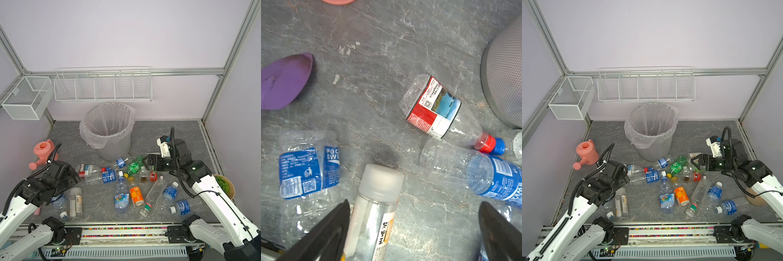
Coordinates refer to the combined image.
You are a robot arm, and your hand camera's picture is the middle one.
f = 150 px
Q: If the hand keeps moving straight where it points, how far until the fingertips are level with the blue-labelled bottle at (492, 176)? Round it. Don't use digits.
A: ten centimetres
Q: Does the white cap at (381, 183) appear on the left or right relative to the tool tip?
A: left
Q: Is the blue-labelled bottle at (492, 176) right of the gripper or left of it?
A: right
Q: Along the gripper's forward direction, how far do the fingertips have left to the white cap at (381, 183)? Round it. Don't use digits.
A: eight centimetres
